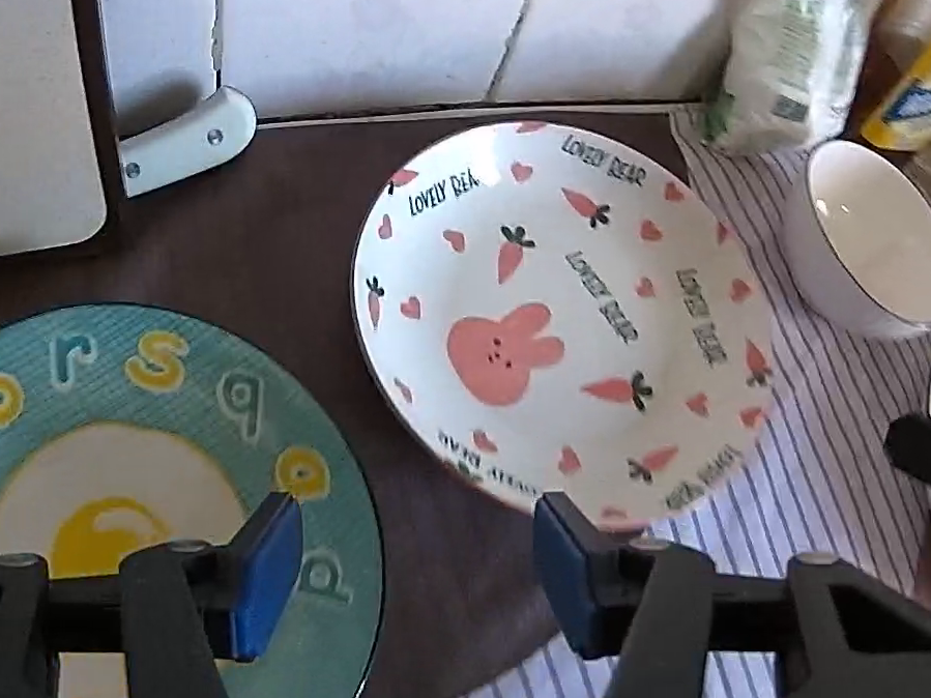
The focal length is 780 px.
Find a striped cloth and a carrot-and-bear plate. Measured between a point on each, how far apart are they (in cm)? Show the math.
Striped cloth: pixel (817, 483), depth ≈ 35.1 cm
Carrot-and-bear plate: pixel (558, 319), depth ≈ 35.0 cm
Difference in the image plane ≈ 16.2 cm
Depth difference = 35.1 - 35.0 = 0.1 cm
Straight-line distance = sqrt(difference in the image plane^2 + depth difference^2) = sqrt(16.2^2 + 0.1^2) = 16.2 cm
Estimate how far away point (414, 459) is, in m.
0.316
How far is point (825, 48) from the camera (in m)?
0.384
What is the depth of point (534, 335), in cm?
34.4
